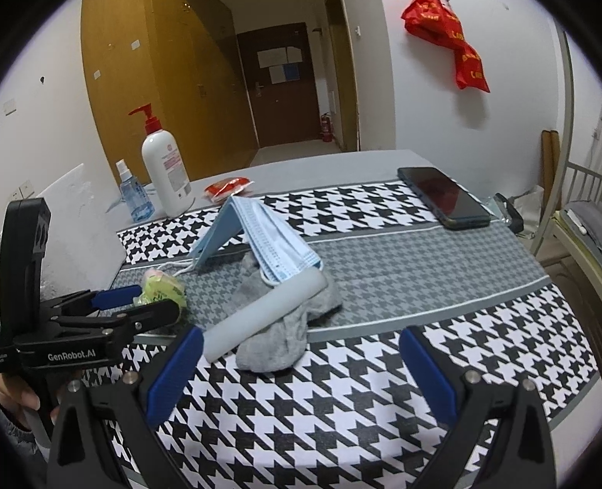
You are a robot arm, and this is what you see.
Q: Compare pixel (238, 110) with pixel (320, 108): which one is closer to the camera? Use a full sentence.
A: For pixel (238, 110) versus pixel (320, 108), closer to the camera is pixel (238, 110).
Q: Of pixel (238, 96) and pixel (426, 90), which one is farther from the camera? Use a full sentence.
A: Looking at pixel (426, 90) and pixel (238, 96), the one further back is pixel (238, 96).
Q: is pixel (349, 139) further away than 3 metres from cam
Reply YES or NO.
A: NO
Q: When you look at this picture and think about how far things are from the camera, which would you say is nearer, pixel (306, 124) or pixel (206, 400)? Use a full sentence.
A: Measured from the camera, the closer of pixel (306, 124) and pixel (206, 400) is pixel (206, 400).
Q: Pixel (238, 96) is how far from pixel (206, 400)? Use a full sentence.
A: From pixel (206, 400) to pixel (238, 96) it is 3.40 metres.
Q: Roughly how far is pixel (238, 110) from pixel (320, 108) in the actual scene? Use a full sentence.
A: Going straight from pixel (238, 110) to pixel (320, 108) covers 1.32 metres.
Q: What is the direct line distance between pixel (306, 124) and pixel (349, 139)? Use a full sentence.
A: Pixel (306, 124) and pixel (349, 139) are 1.23 metres apart.
